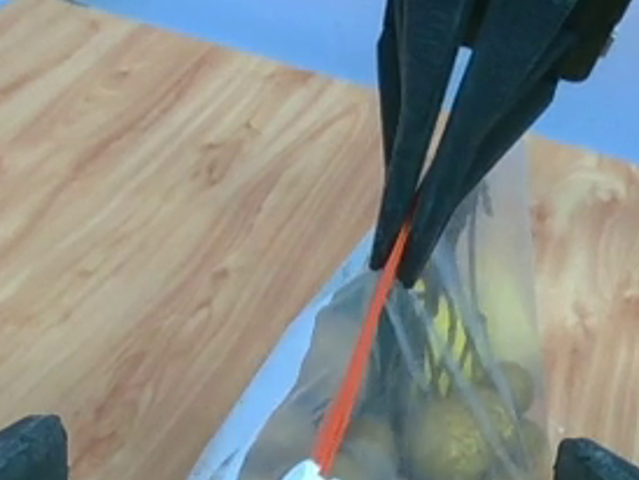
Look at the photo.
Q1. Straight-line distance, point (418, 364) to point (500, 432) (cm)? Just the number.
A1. 3.9

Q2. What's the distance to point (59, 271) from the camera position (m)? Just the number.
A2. 0.562

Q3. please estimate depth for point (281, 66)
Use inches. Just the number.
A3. 30.9

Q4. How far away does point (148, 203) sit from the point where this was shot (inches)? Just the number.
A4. 24.5

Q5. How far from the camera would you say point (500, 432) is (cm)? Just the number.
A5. 26.9

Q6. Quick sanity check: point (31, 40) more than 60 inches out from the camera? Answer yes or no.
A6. No.

